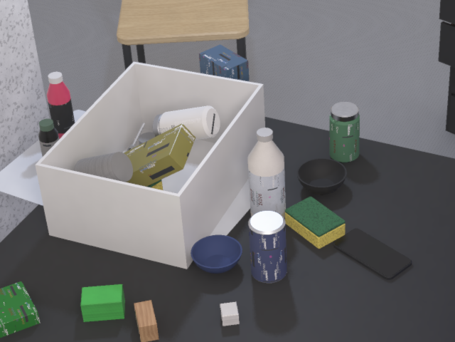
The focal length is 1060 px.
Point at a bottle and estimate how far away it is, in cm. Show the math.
Pixel: (266, 175)
Edges: (248, 173), (283, 172)
Apparent size = sqrt((283 - 248)^2 + (173 - 172)^2) = 35 px
Real size: about 6.8 cm
Distance = focal length * real size / apparent size = 1060 * 6.8 / 35 = 205.9 cm
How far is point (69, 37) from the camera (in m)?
4.485
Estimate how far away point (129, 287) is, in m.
1.952
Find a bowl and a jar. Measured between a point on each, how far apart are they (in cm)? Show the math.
Bowl: pixel (216, 254), depth: about 200.6 cm
Jar: pixel (344, 132), depth: about 217.7 cm
Difference across the image: about 35.1 cm
Depth difference = 217.7 - 200.6 = 17.1 cm
Distance = sqrt(difference across the image^2 + depth difference^2) = sqrt(35.1^2 + 17.1^2) = 39.0 cm
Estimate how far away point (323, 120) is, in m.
3.862
